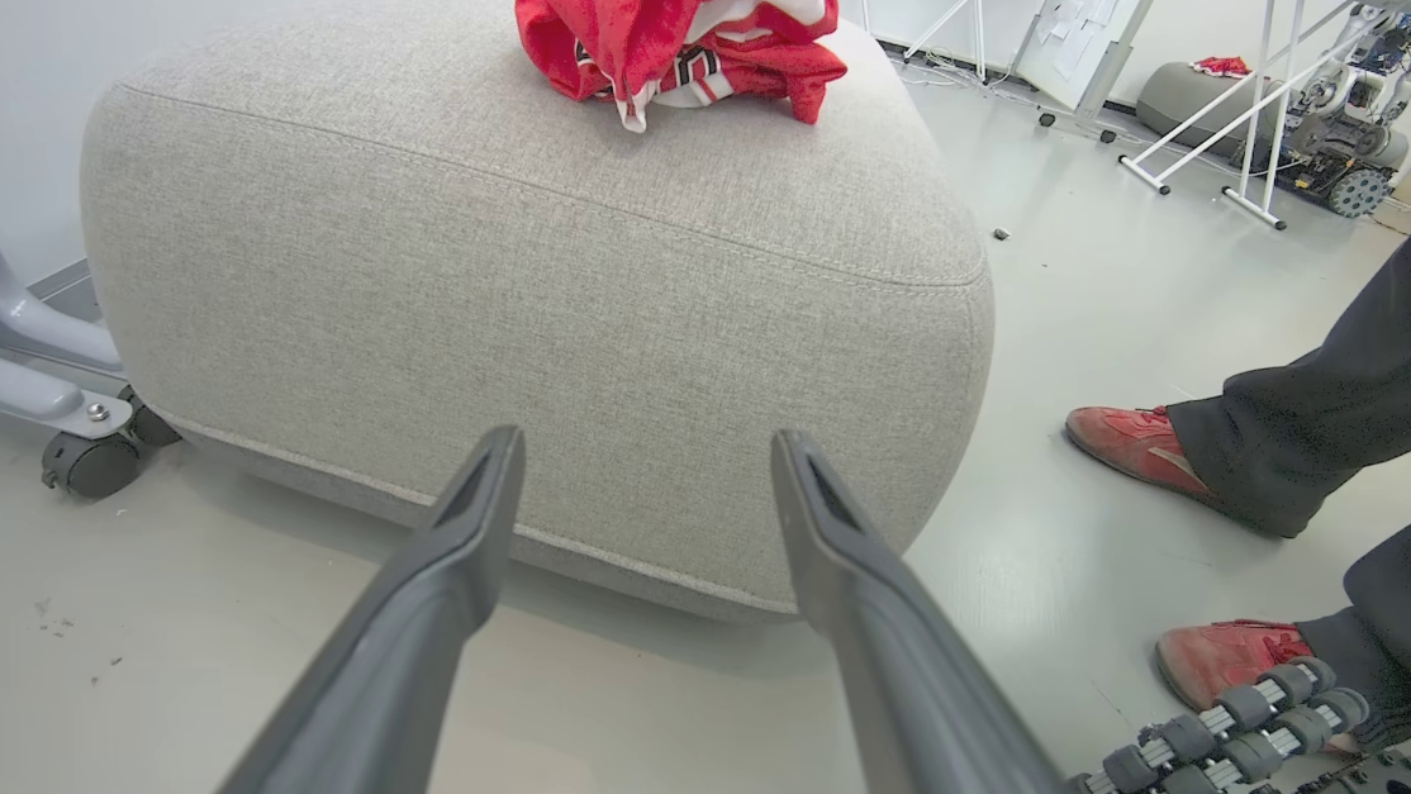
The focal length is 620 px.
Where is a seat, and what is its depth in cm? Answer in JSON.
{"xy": [528, 257], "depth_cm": 29.9}
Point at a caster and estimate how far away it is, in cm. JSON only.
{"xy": [90, 453], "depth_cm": 46.4}
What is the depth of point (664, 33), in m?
0.281
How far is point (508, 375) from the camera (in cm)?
32.3
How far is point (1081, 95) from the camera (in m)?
2.654
